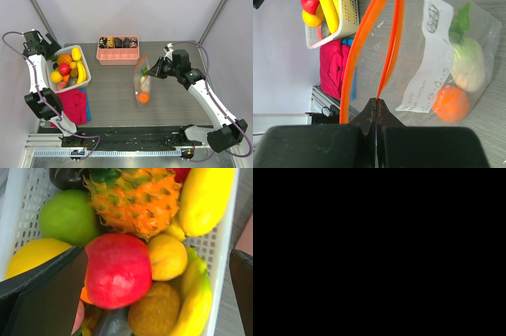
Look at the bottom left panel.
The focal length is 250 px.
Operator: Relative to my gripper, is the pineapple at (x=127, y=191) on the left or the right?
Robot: From what I can see, left.
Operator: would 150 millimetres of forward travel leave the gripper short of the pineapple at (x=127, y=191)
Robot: no
